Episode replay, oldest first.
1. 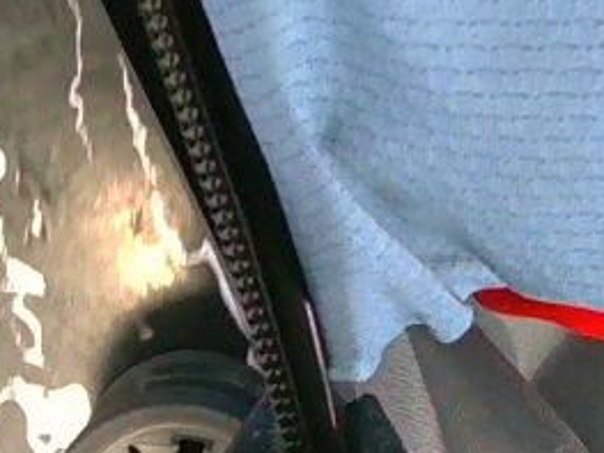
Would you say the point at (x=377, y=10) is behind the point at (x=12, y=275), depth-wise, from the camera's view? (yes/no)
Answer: No.
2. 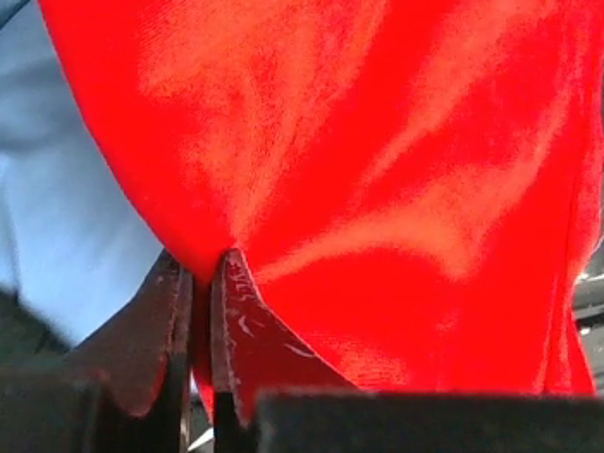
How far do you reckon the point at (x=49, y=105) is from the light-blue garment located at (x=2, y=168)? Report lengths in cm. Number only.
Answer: 2.5
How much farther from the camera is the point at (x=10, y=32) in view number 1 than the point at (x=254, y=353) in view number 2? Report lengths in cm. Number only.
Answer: 12.0
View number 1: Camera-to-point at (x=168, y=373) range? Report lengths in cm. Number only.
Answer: 21.2
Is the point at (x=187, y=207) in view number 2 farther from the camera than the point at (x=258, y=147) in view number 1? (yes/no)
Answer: Yes.
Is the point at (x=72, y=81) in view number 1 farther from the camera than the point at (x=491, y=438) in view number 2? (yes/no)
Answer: Yes.
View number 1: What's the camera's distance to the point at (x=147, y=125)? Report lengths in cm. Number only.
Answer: 21.1
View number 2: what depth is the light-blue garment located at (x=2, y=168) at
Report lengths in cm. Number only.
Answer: 20.7
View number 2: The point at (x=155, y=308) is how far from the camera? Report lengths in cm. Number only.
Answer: 10.1
